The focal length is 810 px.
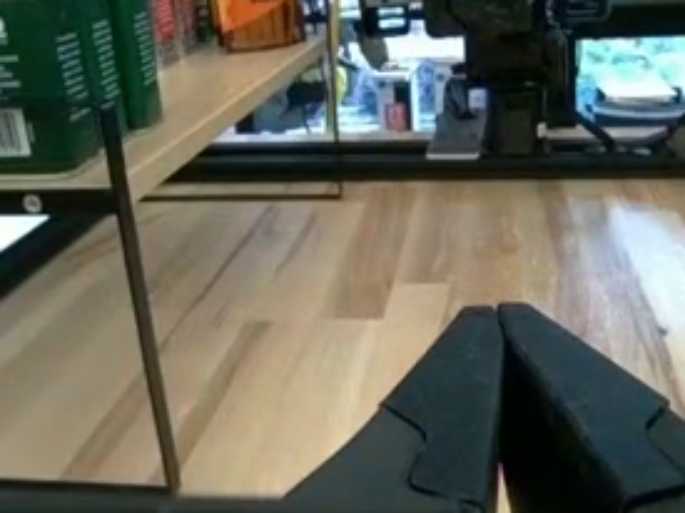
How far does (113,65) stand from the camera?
0.363 metres

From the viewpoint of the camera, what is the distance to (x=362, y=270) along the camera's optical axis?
59.3 cm

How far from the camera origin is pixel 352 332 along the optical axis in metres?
0.505

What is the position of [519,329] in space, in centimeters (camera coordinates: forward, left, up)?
(9.1, -2.0, -0.8)

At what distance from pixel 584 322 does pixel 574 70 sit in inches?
12.76

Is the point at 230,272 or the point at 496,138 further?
the point at 496,138

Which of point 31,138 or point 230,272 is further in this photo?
point 230,272

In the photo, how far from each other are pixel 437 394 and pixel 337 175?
0.716 m

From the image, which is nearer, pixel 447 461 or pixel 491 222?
pixel 447 461

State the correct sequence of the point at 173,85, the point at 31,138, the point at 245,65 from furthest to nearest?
the point at 245,65
the point at 173,85
the point at 31,138

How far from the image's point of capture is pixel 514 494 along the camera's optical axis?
0.090 meters

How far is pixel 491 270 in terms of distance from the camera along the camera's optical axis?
57.4cm

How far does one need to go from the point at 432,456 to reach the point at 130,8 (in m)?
0.346

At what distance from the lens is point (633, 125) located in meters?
0.765

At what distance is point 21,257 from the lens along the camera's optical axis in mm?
645

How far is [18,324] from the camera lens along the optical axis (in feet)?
1.814

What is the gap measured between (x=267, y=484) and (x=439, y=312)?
0.184 metres

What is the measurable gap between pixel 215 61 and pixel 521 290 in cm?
27.2

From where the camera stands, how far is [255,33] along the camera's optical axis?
0.608 meters

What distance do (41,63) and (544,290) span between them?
351 mm

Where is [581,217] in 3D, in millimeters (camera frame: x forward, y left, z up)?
(654, -198, 32)

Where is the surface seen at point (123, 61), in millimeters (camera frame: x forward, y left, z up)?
(370, 99, 89)

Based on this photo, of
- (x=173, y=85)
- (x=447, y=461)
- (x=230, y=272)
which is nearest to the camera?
(x=447, y=461)
